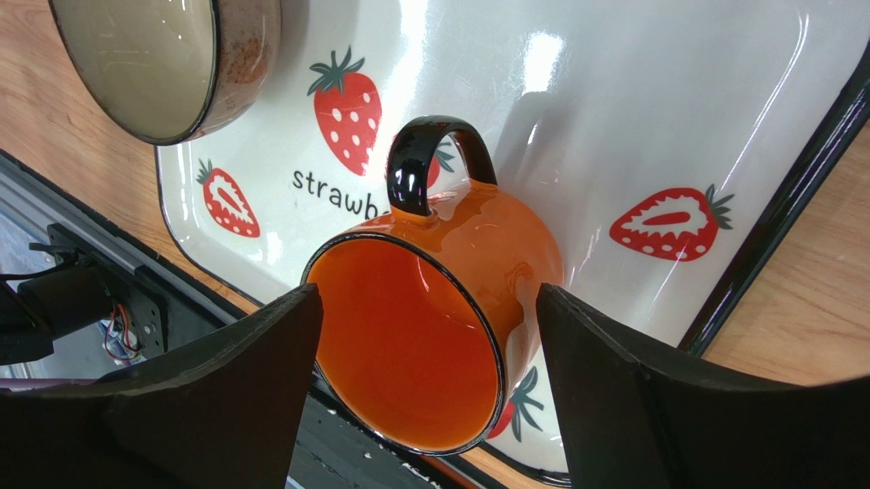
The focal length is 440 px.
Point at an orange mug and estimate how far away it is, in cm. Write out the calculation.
Position in the image: (399, 343)
Edge pixels: (352, 413), (506, 193)
Span in the image = sqrt((506 - 352)^2 + (413 - 193)^2) = 269 px
True span ≈ 11.3 cm
Depth = focal length * true span / span in the image = 440 * 11.3 / 269 = 18.5 cm
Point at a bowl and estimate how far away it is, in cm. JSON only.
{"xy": [173, 56], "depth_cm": 25.1}
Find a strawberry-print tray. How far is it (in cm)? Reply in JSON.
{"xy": [663, 113], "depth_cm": 16.2}
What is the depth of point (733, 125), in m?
0.152
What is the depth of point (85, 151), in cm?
40.4
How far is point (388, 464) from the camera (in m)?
0.331
